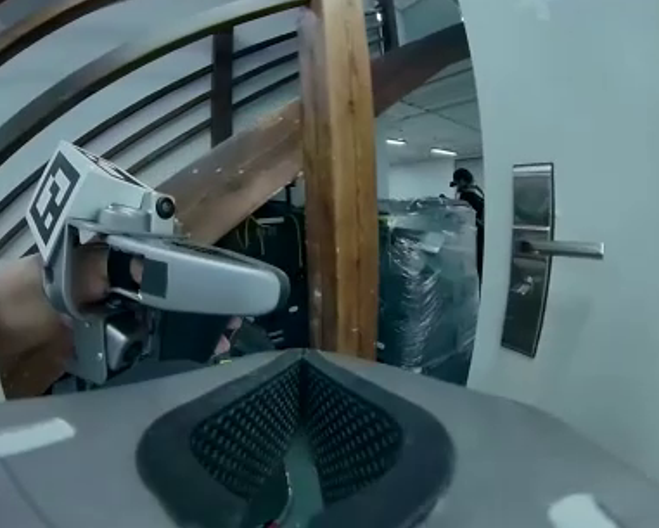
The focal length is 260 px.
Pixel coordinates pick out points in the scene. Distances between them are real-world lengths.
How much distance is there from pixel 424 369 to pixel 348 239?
3.099 ft

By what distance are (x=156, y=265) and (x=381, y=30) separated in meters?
2.879

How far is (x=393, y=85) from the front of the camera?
873 mm

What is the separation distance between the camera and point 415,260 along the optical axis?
3.673 ft

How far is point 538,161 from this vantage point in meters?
0.350

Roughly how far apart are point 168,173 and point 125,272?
1915 mm

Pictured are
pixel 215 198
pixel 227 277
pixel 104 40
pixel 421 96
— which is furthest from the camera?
pixel 421 96

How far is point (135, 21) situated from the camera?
113.4 cm

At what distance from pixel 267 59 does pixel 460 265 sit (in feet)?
6.774

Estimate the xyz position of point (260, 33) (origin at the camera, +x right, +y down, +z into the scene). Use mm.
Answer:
(-543, -1830, 1578)

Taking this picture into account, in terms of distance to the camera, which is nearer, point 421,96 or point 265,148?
point 265,148

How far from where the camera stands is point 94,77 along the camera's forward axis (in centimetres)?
31.9

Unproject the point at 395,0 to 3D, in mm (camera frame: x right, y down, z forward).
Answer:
(732, -2660, 1873)

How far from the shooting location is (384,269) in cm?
117.8

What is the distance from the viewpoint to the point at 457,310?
1.276 metres

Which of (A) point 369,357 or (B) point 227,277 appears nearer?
(B) point 227,277

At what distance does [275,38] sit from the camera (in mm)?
1650

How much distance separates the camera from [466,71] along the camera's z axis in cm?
196.0

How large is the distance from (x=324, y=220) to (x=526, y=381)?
58.3 centimetres

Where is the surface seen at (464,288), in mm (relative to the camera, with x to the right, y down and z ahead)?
(685, 135, 1274)

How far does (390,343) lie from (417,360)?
16.4cm

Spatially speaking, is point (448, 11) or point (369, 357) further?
point (448, 11)

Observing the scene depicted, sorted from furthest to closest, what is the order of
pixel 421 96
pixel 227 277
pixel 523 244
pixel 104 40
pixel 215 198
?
pixel 421 96
pixel 104 40
pixel 215 198
pixel 523 244
pixel 227 277
